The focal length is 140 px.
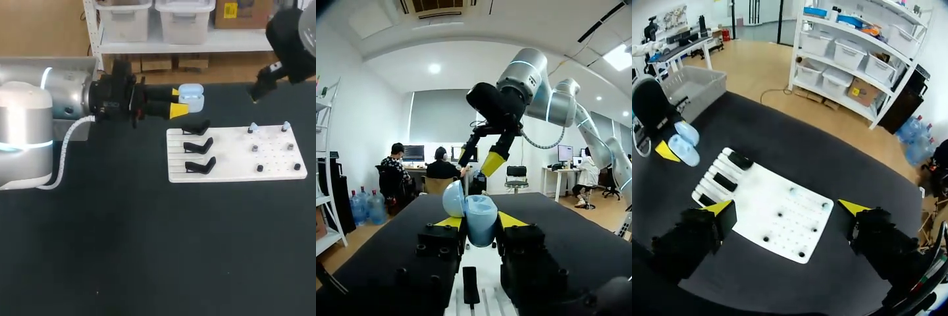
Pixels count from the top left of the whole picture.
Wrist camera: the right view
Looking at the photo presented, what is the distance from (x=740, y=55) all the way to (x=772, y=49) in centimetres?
69.9

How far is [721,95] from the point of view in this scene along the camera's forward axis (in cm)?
43.3

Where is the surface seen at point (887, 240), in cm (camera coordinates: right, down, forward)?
(4.7, 4.1, 4.6)

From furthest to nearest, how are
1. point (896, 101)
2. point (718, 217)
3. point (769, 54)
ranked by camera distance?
1. point (769, 54)
2. point (896, 101)
3. point (718, 217)

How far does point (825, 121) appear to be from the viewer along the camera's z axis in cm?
145.8

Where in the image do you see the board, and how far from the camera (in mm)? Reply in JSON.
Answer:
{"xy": [785, 234], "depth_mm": 256}

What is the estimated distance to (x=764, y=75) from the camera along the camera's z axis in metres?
1.80

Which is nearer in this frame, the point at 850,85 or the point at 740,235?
the point at 740,235

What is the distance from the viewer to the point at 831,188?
322 millimetres

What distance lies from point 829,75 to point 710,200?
149.5cm

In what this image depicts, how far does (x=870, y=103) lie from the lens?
1371 millimetres

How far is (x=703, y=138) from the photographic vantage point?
34.5 cm

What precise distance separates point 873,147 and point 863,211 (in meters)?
1.57

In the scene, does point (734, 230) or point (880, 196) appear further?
point (880, 196)

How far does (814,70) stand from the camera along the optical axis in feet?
4.21

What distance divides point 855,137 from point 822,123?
0.39 m

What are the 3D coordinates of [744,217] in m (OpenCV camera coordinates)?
(-0.094, 0.125, 0.262)

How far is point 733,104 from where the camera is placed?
417mm
